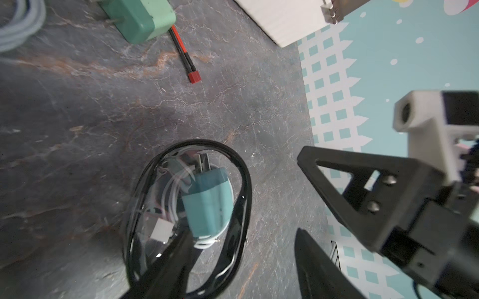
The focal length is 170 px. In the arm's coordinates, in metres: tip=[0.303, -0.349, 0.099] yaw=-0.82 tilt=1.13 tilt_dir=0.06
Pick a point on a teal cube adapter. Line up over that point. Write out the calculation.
Teal cube adapter: pixel (143, 19)
Where the gripper would land: (162, 227)
Error right in the image ≈ -0.052 m
Error up in the image ≈ 0.148 m
Image right, in the arm's axes = (cos(yaw), sin(yaw)) = (cos(-0.82), sin(-0.82)) = (0.682, -0.731)
Image up, in the arm's axes = (-sin(yaw), cos(yaw)) = (0.731, 0.682)
Move = error right × image right + error up × image up = -0.052 × (0.682, -0.731) + 0.148 × (0.731, 0.682) = (0.073, 0.139) m
Target = tip + move = (0.303, -0.349) + (0.073, 0.139) = (0.376, -0.210) m
Distance to move = √(0.073² + 0.139²) = 0.157 m
Lined up already (within 0.02 m)? 0.157 ≥ 0.02, so no
